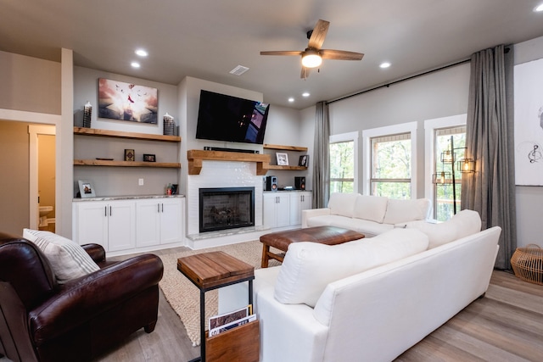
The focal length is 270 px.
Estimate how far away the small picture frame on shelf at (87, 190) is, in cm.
399.9
